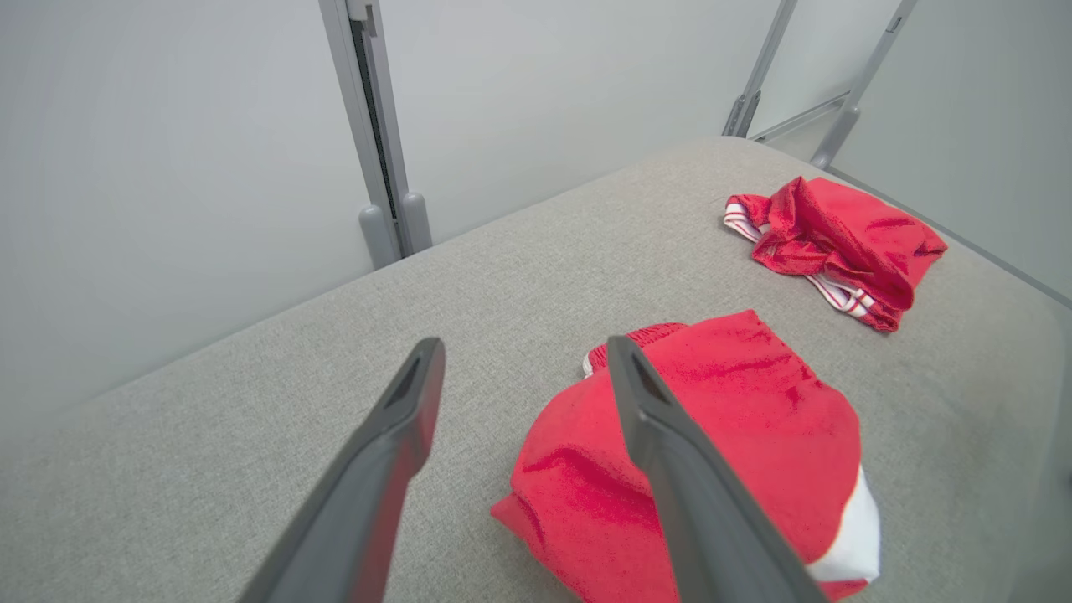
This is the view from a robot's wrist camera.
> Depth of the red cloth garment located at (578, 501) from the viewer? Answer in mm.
about 190 mm
